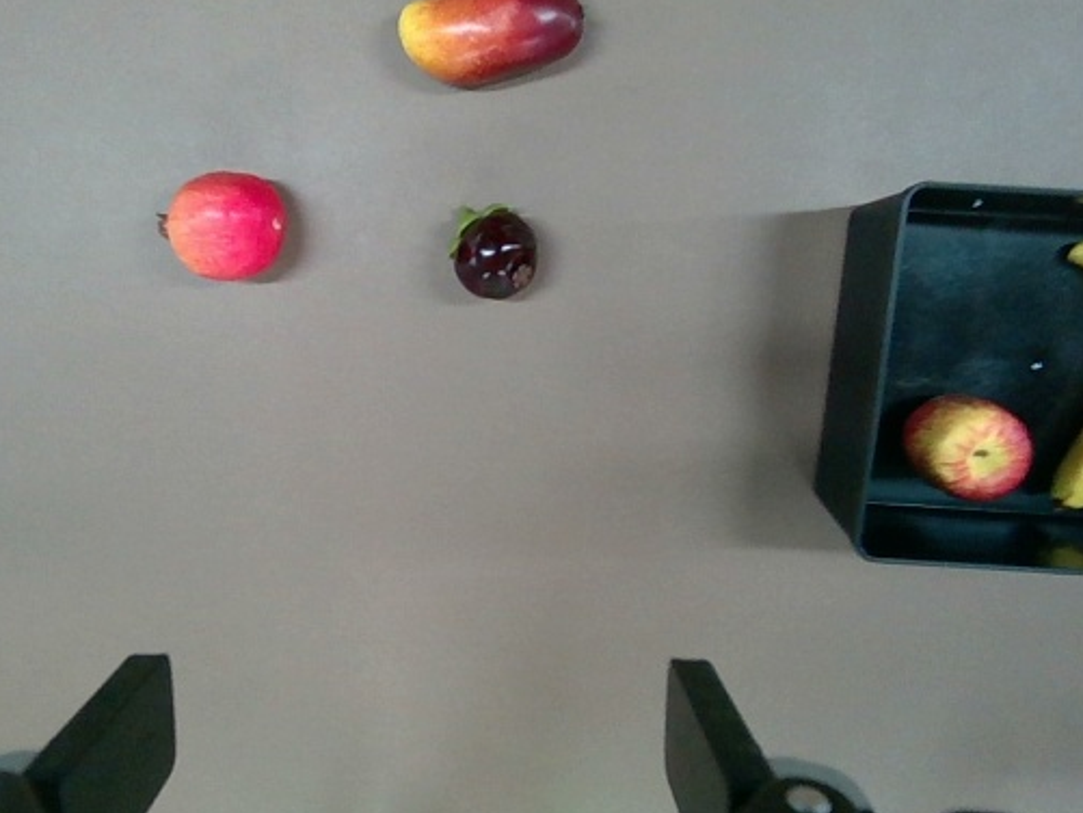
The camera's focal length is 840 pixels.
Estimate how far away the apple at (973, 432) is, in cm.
57.7
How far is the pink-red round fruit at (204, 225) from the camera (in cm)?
56.4
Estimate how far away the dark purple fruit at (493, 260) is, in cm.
57.8
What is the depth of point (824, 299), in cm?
61.7
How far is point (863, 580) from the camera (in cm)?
65.2
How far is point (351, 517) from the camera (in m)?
0.66
